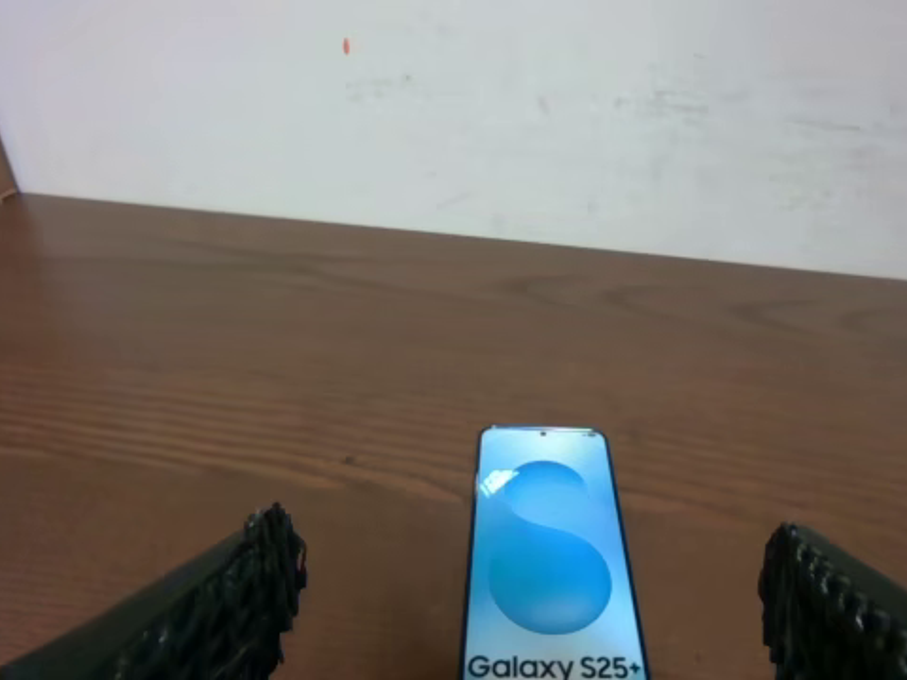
(1) Is the phone near (545, 548) still farther away than 30 centimetres along the line the tool tip is pointing?
Solution: No
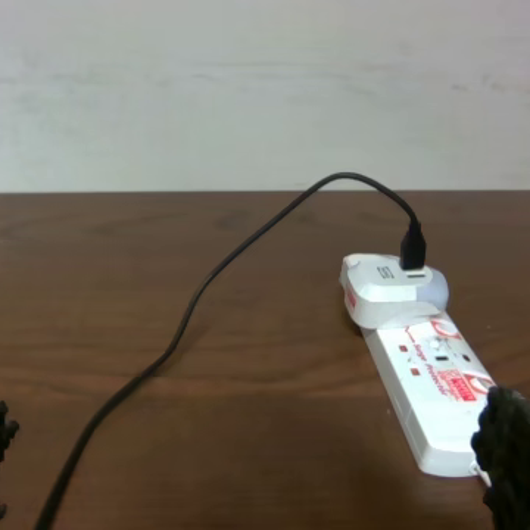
(2) Is the charger still farther away than 41 centimetres along the line the tool tip is pointing?
Solution: No
